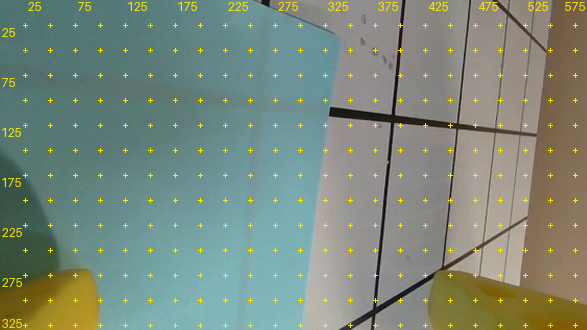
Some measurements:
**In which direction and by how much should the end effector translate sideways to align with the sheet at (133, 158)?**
For the sheet at (133, 158): 3.2 cm left.

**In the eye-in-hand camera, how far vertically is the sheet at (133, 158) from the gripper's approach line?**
Should be 2.2 cm up.

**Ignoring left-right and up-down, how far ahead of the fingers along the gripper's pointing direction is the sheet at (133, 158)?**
Roughly 2.2 cm ahead of the tips.

